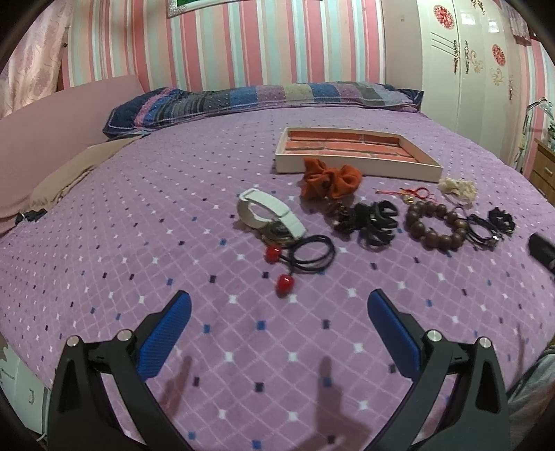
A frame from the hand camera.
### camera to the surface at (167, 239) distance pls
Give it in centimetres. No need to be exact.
24

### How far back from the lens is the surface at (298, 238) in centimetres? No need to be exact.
22

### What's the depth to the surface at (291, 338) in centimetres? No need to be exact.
15

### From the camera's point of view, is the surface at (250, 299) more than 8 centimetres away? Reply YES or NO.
YES.

